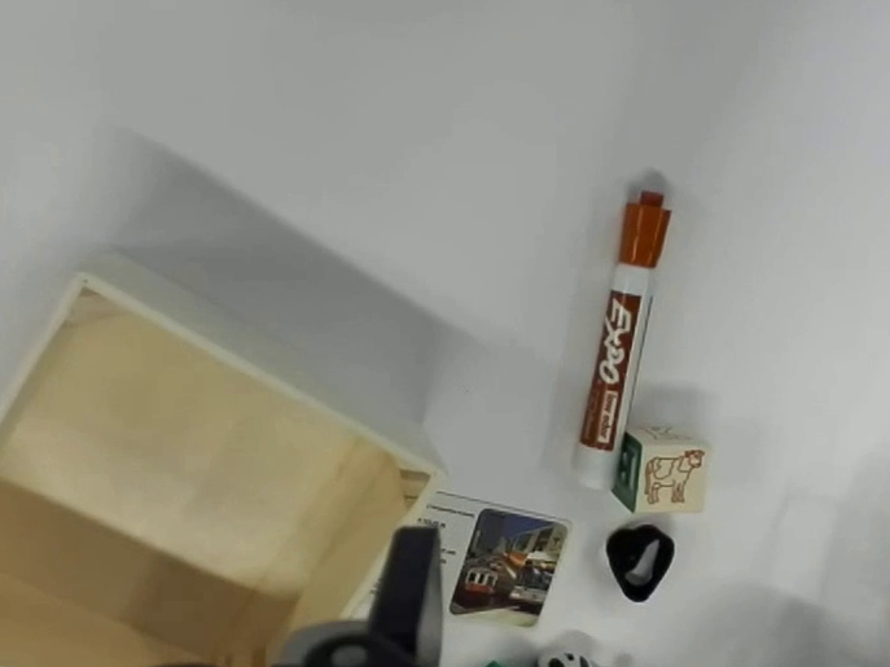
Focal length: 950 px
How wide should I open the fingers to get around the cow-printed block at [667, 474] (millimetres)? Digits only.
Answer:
36
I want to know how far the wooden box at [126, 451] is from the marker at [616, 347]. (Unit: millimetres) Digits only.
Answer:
191
